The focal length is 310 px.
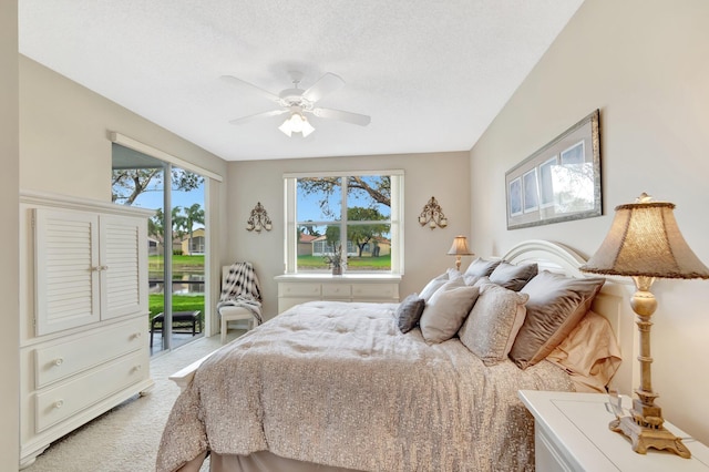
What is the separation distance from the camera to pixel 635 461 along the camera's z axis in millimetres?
846

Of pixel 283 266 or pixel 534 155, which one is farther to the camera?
pixel 283 266

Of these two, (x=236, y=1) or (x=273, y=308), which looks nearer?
(x=236, y=1)

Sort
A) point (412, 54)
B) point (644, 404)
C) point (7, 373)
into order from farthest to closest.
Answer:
1. point (412, 54)
2. point (644, 404)
3. point (7, 373)

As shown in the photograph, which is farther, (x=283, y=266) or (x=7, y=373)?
(x=283, y=266)

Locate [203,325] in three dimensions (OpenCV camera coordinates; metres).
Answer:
(-2.03, 1.20, 4.18)

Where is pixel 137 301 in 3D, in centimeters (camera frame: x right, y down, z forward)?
(-175, 53, 251)

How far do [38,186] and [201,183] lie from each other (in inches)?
82.1

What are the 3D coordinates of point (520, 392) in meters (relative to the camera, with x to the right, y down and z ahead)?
(0.65, 0.62, 1.23)

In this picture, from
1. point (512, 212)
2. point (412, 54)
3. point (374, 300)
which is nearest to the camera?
point (412, 54)

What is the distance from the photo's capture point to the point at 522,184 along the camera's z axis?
7.88 ft

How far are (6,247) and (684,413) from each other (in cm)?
205

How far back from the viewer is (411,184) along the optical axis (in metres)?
4.32

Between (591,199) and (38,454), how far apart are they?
11.0 feet

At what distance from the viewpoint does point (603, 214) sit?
4.89ft

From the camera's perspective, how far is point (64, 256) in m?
1.96

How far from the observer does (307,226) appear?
464 centimetres

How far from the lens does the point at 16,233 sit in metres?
0.73

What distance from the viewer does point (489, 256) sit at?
3.36m

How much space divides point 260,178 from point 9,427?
13.5 feet

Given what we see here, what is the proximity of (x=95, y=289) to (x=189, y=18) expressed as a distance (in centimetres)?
186

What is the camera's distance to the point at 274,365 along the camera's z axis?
1479mm

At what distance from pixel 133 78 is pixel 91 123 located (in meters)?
0.58
